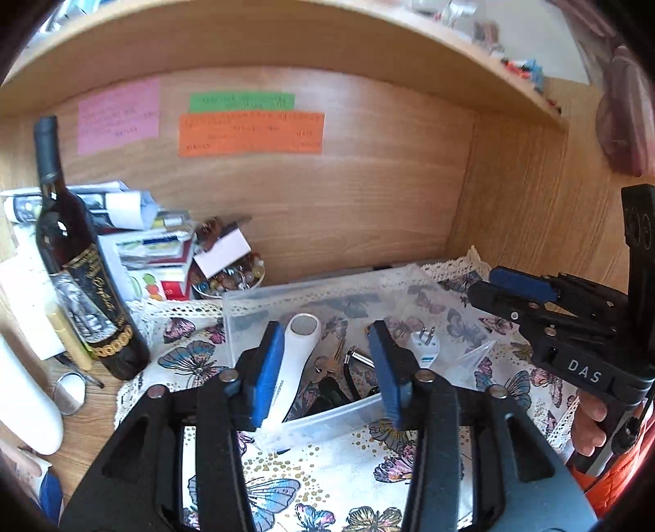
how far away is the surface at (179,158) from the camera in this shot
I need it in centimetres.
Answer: roughly 28.0 centimetres
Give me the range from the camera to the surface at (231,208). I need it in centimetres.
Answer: roughly 34.8 centimetres
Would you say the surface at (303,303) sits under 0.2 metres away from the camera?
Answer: nope
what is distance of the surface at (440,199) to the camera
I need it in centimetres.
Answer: roughly 46.6 centimetres
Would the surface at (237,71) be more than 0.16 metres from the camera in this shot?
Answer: yep
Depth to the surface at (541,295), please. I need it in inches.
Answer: roughly 5.1 inches
